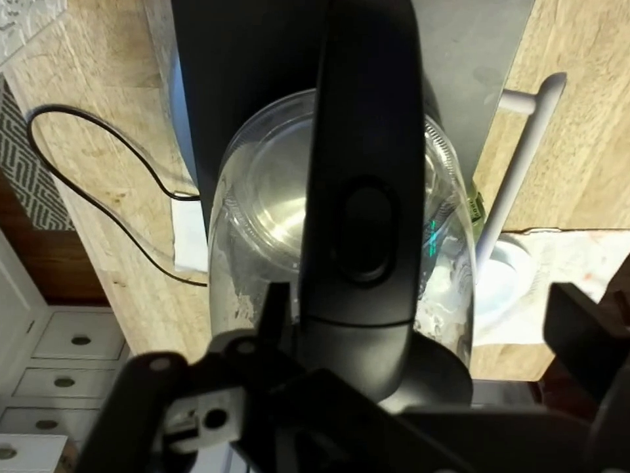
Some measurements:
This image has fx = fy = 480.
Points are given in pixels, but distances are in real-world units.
Pixel <567, 194> and pixel <324, 162> are 21.6 inches apart.
Pixel <627, 70> and pixel <523, 421> are 20.5 inches apart.
Pixel <556, 144> and pixel <82, 420> are 73.2 inches apart.
Comparing how far pixel <430, 383> and pixel <324, 162> are from the camera, the nearer is pixel <324, 162>.
In this photo, of pixel <82, 420> and pixel <567, 194>, the one closer to the camera is pixel <567, 194>.
In this image, the depth of pixel <523, 421> is roughly 3.6 inches.
By my estimate, pixel <556, 144> is 21.4 inches from the camera.
